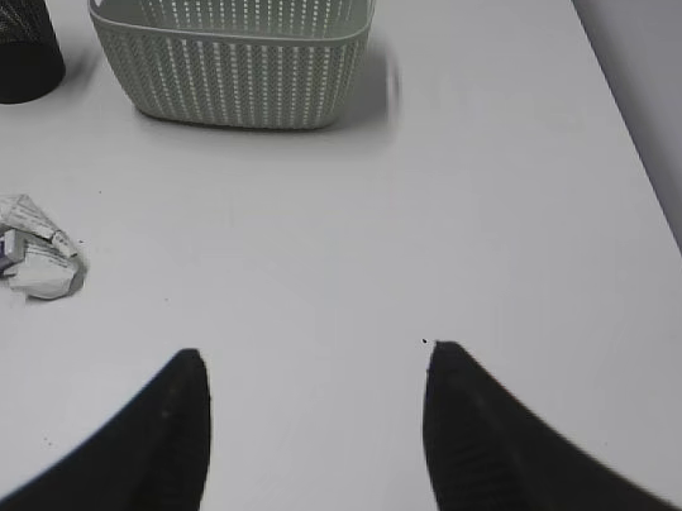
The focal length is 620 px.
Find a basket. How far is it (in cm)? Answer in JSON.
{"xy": [235, 55], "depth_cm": 42.7}
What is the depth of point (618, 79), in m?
0.57
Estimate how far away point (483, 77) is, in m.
0.55
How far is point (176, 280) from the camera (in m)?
0.40
